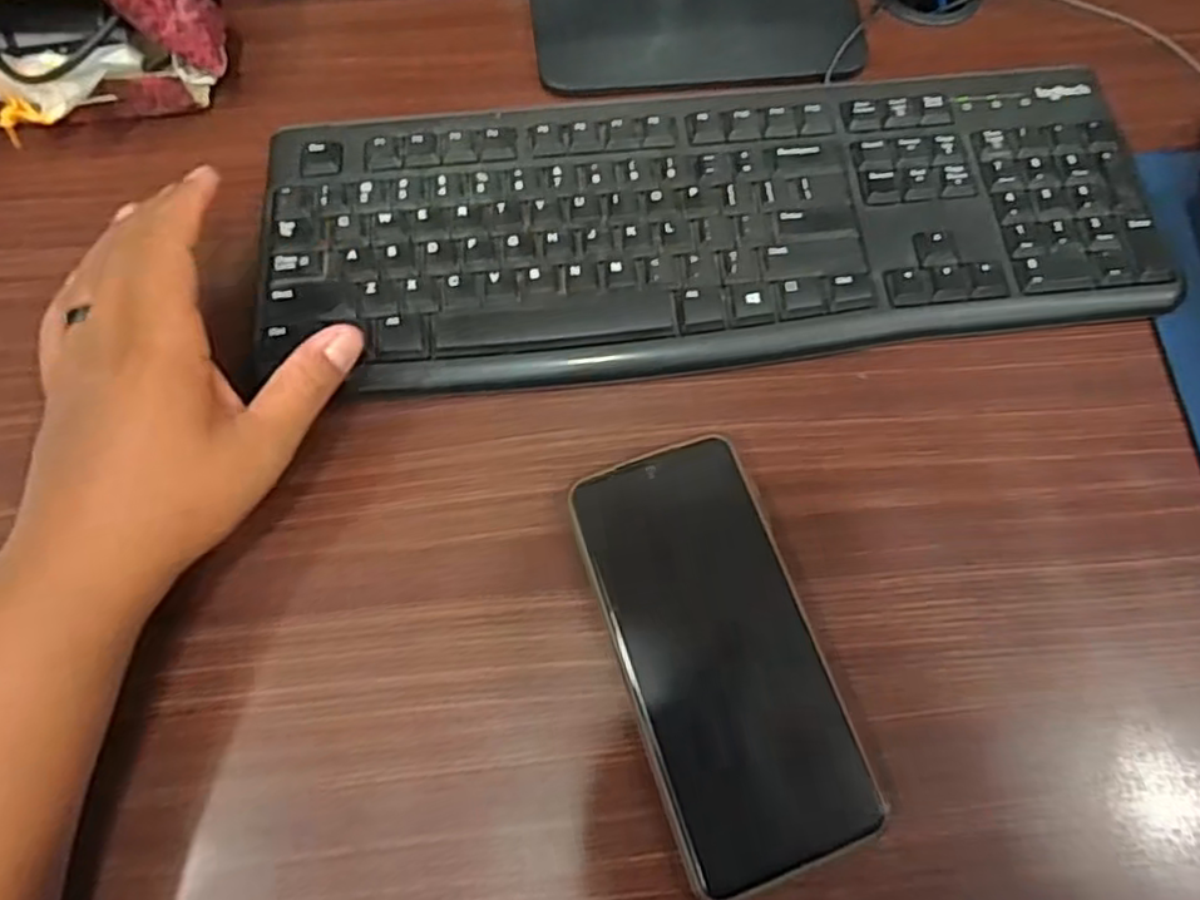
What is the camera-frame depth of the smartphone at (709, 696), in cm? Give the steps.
Edges: (646, 455), (801, 871)
Physical span parallel to the image plane ≈ 18.0 cm
Span in pixels = √((801 - 646)² + (871 - 455)²) = 444 px
Focal length ≈ 790 px
Depth = focal length · physical span / span in pixels = 790 · 18.0 / 444 = 32.0 cm
